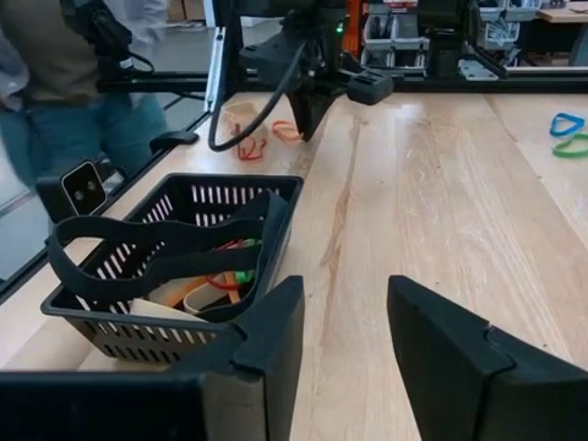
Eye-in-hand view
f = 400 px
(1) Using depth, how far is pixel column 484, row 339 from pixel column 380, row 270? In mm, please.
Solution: 227 millimeters
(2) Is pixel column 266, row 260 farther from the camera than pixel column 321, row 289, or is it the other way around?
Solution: Pixel column 321, row 289
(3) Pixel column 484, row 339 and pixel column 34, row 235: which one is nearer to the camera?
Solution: Pixel column 484, row 339
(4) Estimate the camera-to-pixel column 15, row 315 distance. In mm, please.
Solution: 273 millimeters
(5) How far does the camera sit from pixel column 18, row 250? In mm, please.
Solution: 1562 millimeters
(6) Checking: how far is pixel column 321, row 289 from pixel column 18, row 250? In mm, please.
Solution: 1686 millimeters
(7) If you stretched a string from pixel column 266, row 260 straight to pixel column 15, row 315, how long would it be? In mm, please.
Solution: 184 millimeters
